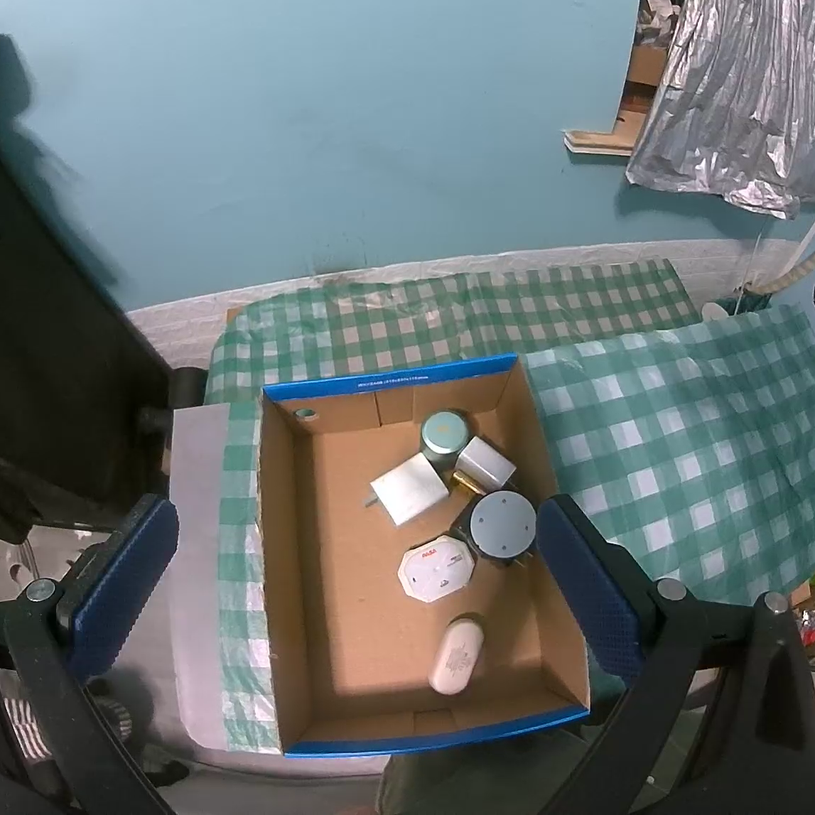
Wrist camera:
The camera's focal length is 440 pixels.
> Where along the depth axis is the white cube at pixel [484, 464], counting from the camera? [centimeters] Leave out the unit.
37.7
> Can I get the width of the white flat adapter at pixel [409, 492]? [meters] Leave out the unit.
0.059
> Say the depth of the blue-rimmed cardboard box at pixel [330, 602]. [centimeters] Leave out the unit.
37.3
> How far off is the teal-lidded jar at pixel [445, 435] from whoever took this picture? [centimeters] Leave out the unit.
38.1
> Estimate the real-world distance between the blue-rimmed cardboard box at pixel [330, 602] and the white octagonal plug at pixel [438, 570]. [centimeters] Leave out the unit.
10.7
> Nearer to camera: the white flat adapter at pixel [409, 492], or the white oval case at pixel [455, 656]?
white oval case
